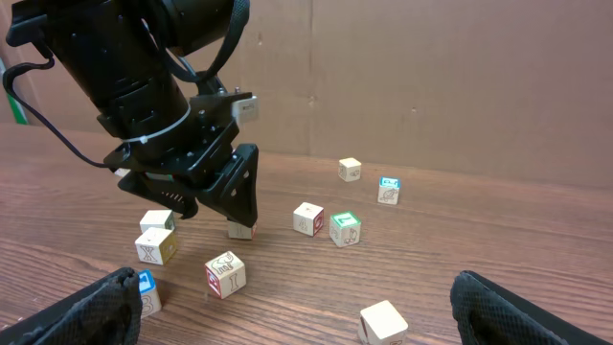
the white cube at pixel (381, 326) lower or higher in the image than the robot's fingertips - lower
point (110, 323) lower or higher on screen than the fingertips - lower
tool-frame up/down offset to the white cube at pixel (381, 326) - down: 150 mm
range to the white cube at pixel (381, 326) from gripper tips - 194 mm
